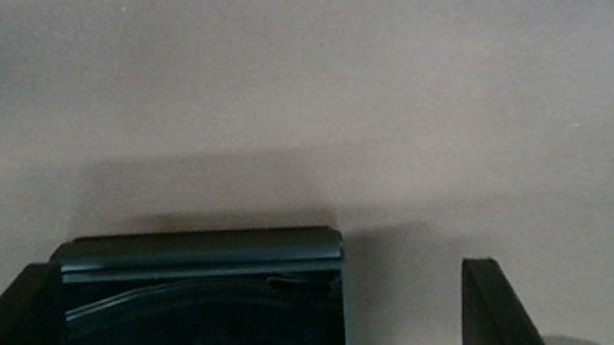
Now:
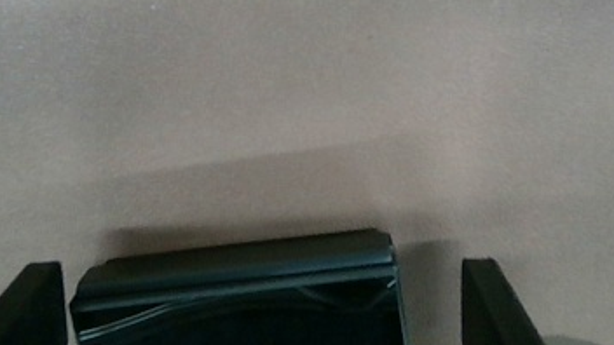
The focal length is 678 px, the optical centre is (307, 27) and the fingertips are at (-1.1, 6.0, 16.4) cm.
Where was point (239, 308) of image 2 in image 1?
[200, 300]
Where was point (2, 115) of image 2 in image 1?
out of view
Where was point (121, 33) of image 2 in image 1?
[92, 32]
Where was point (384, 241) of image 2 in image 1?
[338, 236]
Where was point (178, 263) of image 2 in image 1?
[144, 247]
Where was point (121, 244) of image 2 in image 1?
[87, 227]
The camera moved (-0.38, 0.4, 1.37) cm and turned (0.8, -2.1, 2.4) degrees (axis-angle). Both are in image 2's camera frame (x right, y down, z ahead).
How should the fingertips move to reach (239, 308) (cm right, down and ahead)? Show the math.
Match in image 1: (200, 300)
Lens distortion: small
Corrected for the turn = (200, 300) rotated by (-0.8, 2.1, -2.4) degrees = (236, 313)
Disparity in y = 313 - 308 = 5 px, too small to triangulate
Depth by eye ≈ 14.0 cm
Right of the camera = (x - centre x) × depth / focal length = (239 - 307) × 14.0 / 678 = -1.4 cm
Down from the camera = (y - centre y) × depth / focal length = (308 - 27) × 14.0 / 678 = 5.8 cm
From the fingertips = (right, down, depth) - fingertips = (-1.4, 5.8, 14.0) - (-1.1, 6.0, 16.4) = (-0.3, -0.2, -2.4) cm
If I closed now, would that point be between the fingertips? yes
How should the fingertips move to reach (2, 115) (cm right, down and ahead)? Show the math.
Match in image 1: out of view, so can't triangulate
Depth by eye ≈ 15.5 cm
Right of the camera = (x - centre x) × depth / focal length = (2 - 307) × 15.5 / 678 = -7.0 cm
Down from the camera = (y - centre y) × depth / focal length = (115 - 27) × 15.5 / 678 = 2.0 cm
From the fingertips = (right, down, depth) - fingertips = (-7.0, 2.0, 15.5) - (-1.1, 6.0, 16.4) = (-5.9, -4.0, -0.9) cm
If I closed now, would that point be between the fingertips? no
